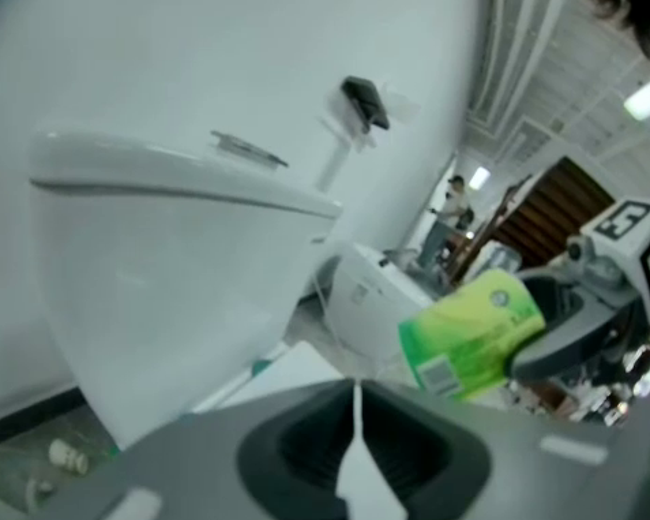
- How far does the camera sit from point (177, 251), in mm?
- 136 millimeters
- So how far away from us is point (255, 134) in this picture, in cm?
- 48.1 centimeters
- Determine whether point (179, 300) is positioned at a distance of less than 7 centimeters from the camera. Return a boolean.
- False
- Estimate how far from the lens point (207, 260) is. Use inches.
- 6.5 inches
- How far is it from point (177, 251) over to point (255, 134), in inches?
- 18.5 inches
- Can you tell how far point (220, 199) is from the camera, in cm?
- 14.4 centimeters
